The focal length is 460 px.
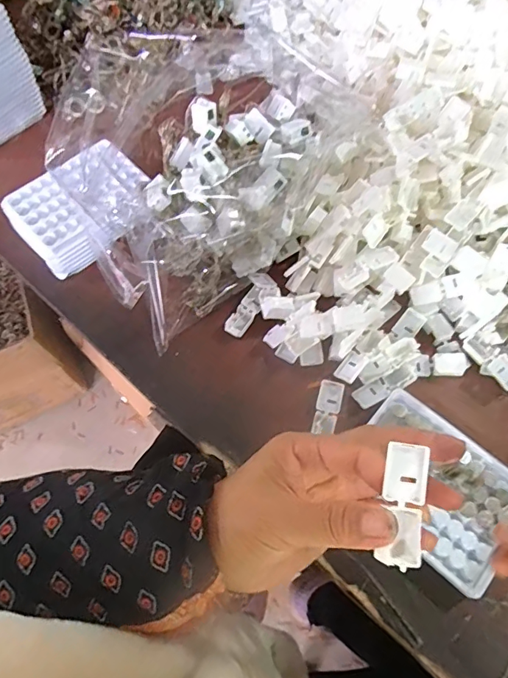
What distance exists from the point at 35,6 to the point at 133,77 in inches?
6.32

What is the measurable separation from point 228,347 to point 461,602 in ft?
0.873

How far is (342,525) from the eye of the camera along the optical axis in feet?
0.700

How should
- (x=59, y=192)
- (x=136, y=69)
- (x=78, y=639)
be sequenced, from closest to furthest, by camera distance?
(x=78, y=639), (x=59, y=192), (x=136, y=69)

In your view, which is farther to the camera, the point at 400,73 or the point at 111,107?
the point at 111,107

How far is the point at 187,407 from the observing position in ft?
1.322

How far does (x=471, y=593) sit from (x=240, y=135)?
1.336 ft

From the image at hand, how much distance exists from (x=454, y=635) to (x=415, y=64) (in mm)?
475

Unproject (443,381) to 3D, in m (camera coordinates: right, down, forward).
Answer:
(0.167, 0.038, 0.405)

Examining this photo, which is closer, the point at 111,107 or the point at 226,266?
the point at 226,266

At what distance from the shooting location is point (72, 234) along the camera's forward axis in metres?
0.433

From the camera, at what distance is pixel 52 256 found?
1.407ft

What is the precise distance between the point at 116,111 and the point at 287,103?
0.251 metres

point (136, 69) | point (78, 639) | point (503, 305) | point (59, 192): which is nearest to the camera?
point (78, 639)

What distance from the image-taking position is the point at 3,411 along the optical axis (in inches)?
41.22

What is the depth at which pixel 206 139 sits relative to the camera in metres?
0.404

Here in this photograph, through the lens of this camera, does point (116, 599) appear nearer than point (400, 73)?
Yes

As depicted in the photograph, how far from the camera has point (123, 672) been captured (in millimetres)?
241

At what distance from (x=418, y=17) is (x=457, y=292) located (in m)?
0.277

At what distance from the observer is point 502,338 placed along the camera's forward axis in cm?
40.1

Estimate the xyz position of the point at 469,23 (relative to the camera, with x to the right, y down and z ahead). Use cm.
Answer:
(19.9, -29.1, 42.5)

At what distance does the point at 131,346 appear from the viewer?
42.4 centimetres

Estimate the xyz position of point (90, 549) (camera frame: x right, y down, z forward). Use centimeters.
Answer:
(-8.9, 11.5, 25.1)
